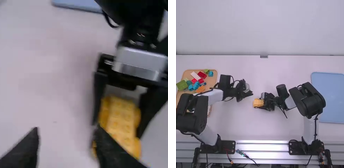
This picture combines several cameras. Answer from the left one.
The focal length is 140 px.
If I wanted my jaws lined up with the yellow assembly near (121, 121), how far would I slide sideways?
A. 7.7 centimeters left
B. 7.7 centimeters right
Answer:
B
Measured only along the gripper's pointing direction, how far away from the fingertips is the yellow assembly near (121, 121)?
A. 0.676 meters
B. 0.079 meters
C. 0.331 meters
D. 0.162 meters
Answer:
B
